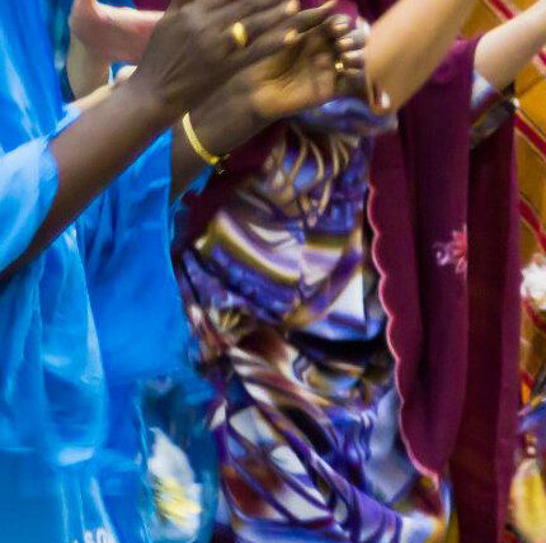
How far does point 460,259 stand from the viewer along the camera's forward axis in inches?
225

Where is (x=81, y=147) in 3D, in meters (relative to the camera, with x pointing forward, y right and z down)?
(4.11, -0.19, -0.13)

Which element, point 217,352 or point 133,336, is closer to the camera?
point 133,336

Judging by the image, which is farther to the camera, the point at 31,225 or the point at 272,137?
the point at 272,137

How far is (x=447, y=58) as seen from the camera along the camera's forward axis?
18.6 feet

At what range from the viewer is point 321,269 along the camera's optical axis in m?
5.53

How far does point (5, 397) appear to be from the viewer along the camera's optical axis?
4202 millimetres

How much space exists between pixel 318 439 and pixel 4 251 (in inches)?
61.7

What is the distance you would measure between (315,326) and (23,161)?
1.53 metres

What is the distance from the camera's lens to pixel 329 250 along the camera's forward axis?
555cm

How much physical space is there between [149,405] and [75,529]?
683mm

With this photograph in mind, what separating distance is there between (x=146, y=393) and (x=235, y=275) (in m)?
0.53

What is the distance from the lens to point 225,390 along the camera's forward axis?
556cm

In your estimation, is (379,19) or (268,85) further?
(379,19)

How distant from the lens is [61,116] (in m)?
4.65

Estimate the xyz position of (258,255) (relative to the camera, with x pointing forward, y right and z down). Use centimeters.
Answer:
(552, -2, -2)

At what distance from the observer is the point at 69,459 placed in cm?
431

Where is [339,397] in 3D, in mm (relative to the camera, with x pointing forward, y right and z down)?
(5557, 92, 174)

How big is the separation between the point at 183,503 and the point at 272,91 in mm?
604

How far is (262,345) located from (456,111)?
46 centimetres

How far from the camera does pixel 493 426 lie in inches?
232
